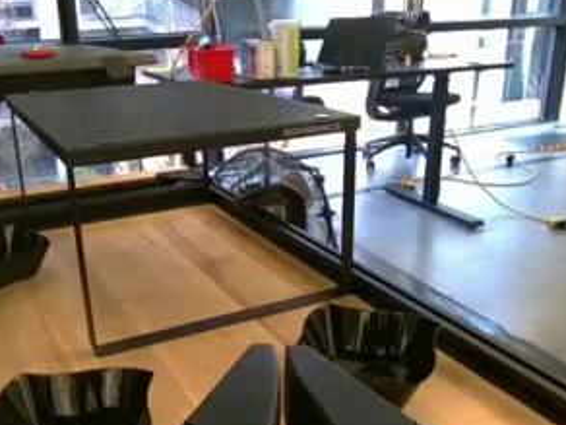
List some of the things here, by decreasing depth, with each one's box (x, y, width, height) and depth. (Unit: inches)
1. black office chair: [362, 80, 99, 91], 141.0 in
2. computer monitor: [316, 14, 79, 54], 110.3 in
3. standing desk: [143, 58, 371, 171], 106.6 in
4. red basket: [188, 45, 47, 38], 92.3 in
5. standing desk: [6, 82, 355, 275], 18.9 in
6. black plastic bowl: [299, 305, 141, 103], 16.5 in

